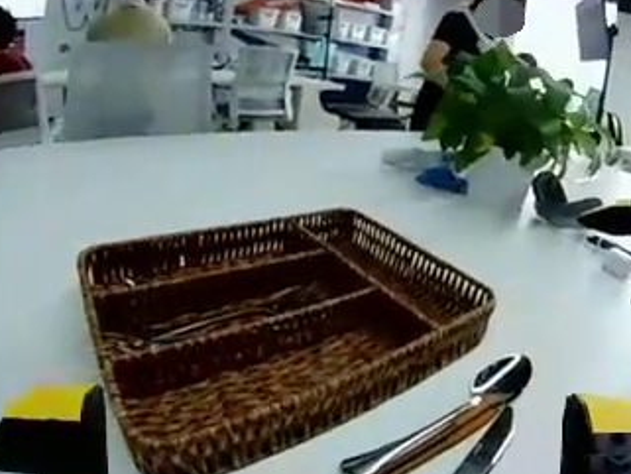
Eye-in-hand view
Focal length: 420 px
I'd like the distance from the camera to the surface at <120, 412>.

21.0 centimeters

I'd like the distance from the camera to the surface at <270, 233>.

48.6 centimeters

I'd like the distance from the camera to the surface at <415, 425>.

29.0 centimeters

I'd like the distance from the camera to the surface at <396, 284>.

47.2 centimeters

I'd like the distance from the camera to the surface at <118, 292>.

32.0 centimeters

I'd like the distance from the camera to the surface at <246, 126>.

282.9 centimeters

